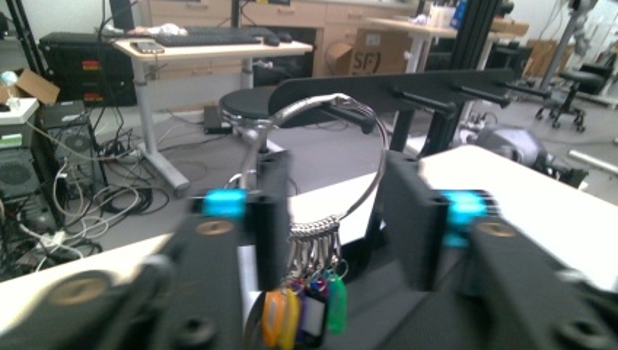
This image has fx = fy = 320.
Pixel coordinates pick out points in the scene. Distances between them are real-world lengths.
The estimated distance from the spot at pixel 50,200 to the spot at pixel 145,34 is 0.7 m.
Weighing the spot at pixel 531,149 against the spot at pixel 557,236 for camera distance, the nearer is the spot at pixel 557,236.
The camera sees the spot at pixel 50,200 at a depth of 1.2 m.
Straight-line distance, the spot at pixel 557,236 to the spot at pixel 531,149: 1.5 m.
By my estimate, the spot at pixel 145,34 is 1.3 m from the camera.
